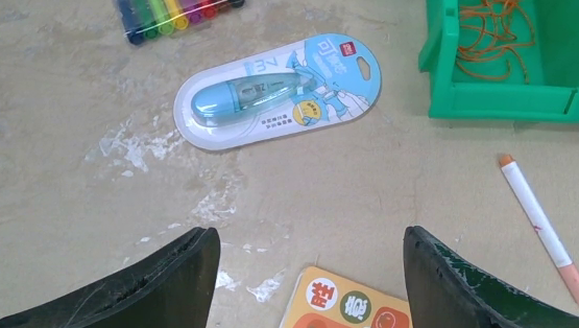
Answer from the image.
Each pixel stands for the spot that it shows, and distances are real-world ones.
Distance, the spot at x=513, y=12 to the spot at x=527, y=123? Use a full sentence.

The Euclidean distance from the spot at x=513, y=12 to the spot at x=527, y=123 measures 10.4 cm.

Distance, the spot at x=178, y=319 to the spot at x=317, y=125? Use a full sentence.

The Euclidean distance from the spot at x=178, y=319 to the spot at x=317, y=125 measures 25.8 cm.

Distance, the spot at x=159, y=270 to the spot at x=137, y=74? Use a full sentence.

The Euclidean distance from the spot at x=159, y=270 to the spot at x=137, y=74 measures 30.4 cm.

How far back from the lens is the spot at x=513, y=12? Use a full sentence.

In this image, the depth of the spot at x=513, y=12 is roughly 37.7 cm.

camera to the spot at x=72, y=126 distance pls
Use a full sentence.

Along the camera's viewing axis, the spot at x=72, y=126 is 36.6 cm out.

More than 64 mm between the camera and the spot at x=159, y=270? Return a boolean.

true

